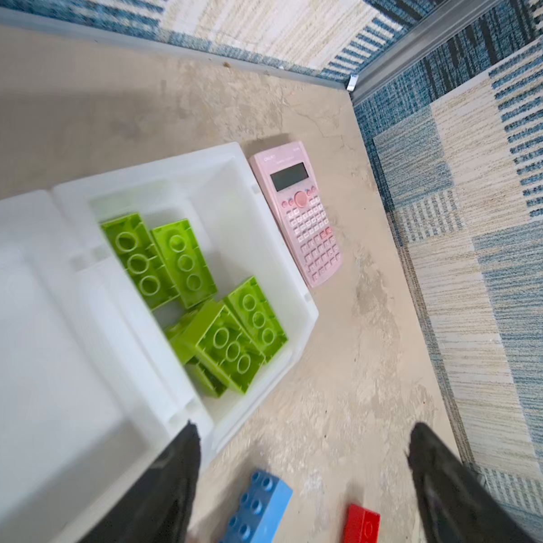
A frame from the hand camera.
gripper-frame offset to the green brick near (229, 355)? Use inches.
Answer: Left: 2.1 in, down: 2.7 in and forward: 4.3 in.
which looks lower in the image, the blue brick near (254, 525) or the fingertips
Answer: The blue brick near (254, 525).
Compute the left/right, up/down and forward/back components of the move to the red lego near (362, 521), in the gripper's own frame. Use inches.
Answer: Right: 2.5 in, down: 11.0 in and forward: 4.3 in.
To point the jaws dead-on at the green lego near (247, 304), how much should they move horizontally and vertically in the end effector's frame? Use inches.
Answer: Left: 1.8 in and down: 2.2 in.
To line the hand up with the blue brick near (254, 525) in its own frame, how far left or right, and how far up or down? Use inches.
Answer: Left: 1.4 in and down: 7.3 in.
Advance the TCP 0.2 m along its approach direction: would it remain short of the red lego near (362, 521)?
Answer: No.
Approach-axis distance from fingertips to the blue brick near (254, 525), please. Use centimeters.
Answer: 6.3 cm.
